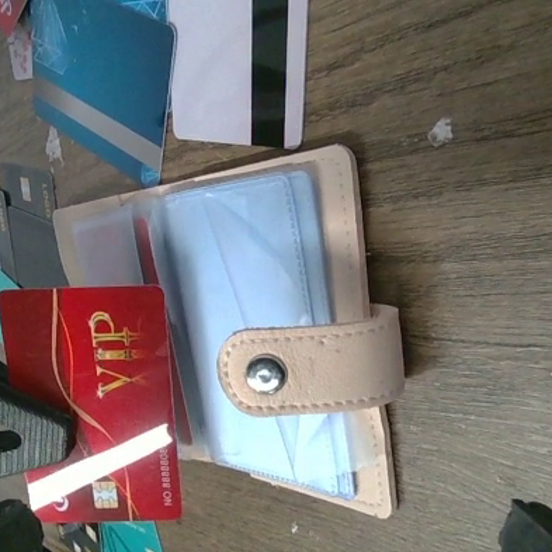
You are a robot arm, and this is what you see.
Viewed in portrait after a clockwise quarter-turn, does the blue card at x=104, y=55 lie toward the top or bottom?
top
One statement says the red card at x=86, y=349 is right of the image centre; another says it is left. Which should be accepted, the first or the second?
the second
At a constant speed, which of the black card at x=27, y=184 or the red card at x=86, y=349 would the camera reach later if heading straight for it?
the black card
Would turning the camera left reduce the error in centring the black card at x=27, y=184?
yes
